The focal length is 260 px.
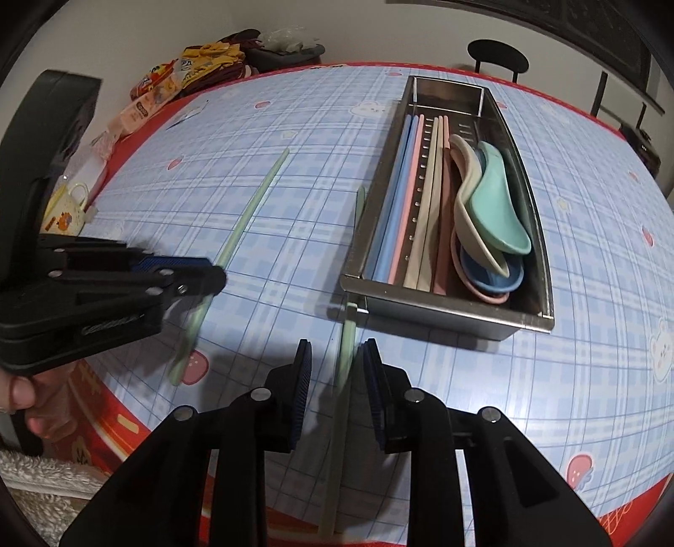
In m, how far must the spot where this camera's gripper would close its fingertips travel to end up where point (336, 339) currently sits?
0.009

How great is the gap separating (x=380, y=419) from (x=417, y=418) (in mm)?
12

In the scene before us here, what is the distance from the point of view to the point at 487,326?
0.106m

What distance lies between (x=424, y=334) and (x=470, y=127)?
0.237m

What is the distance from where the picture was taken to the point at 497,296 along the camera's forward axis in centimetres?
10.9

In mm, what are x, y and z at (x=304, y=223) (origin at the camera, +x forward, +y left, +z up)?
(180, 22, 40)

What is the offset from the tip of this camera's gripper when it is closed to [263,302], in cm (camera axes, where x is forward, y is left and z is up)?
(2.5, 4.6, 2.2)

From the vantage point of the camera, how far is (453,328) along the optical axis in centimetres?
12.2

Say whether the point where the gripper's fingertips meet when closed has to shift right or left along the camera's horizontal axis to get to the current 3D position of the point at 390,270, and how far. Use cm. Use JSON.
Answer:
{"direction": "right", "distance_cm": 3.0}

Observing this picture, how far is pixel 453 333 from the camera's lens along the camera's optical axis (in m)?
0.127

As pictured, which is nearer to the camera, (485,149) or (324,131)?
(485,149)

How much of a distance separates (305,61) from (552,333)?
3.877 ft

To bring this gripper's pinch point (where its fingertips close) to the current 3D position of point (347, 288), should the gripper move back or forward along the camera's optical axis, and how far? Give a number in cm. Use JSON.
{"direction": "back", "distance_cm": 2.5}

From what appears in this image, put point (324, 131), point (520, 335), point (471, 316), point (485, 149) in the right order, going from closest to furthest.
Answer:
point (471, 316)
point (520, 335)
point (485, 149)
point (324, 131)

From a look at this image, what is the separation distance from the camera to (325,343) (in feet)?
0.447

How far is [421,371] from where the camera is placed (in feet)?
0.397

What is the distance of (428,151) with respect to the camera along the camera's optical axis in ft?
0.660

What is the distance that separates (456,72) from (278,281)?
0.501 m

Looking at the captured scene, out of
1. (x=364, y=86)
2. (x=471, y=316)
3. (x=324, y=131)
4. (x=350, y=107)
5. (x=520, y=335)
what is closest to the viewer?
(x=471, y=316)

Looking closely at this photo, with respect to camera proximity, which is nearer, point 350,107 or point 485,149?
point 485,149

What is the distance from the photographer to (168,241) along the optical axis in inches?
7.92

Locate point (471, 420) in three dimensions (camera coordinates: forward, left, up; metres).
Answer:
(0.066, -0.044, -0.045)

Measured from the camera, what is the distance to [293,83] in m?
0.361

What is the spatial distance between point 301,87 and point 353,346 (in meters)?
0.414

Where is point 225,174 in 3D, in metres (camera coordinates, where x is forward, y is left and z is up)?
(0.234, 0.114, 0.108)

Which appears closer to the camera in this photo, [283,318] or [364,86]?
[283,318]

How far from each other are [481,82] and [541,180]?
29.3 cm
